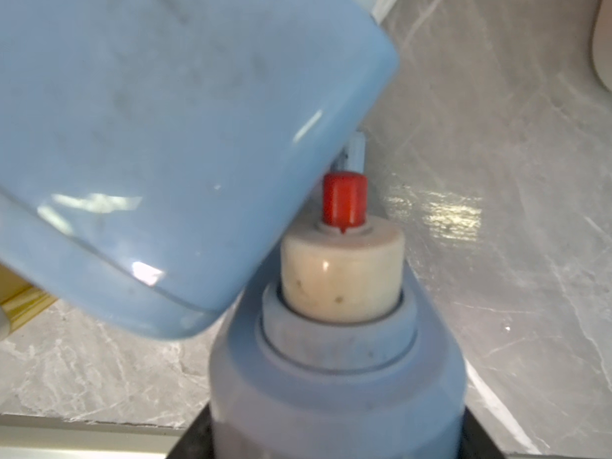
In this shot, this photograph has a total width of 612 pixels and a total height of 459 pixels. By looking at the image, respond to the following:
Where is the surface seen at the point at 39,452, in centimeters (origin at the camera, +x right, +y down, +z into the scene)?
(-12.9, 10.1, 17.9)

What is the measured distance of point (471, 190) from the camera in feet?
0.417

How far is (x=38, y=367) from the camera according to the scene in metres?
0.161

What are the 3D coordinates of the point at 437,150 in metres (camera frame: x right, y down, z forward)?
(0.050, -0.028, 0.123)

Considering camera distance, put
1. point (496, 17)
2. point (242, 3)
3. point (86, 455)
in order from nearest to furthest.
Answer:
point (242, 3), point (496, 17), point (86, 455)

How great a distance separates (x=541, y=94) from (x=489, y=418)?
0.464 ft

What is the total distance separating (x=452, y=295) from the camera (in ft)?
0.465

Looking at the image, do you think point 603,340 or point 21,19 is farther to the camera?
point 603,340

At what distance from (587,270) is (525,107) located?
0.242 feet

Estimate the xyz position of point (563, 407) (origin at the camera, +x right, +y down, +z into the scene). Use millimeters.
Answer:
(128, 82, 158)

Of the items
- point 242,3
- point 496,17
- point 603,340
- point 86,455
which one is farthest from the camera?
point 86,455

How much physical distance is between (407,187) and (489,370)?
0.308 feet

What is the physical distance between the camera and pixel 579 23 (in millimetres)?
107

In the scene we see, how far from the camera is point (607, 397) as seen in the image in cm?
15.5

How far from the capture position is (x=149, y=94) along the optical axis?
46 millimetres

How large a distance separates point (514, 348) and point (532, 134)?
9.1 cm

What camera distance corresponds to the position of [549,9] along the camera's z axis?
0.107 meters

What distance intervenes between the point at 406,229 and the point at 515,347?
77mm

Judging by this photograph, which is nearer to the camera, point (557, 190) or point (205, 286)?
point (205, 286)

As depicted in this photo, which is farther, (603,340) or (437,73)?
(603,340)

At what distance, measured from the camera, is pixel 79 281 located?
0.055 m

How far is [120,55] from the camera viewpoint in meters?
0.045
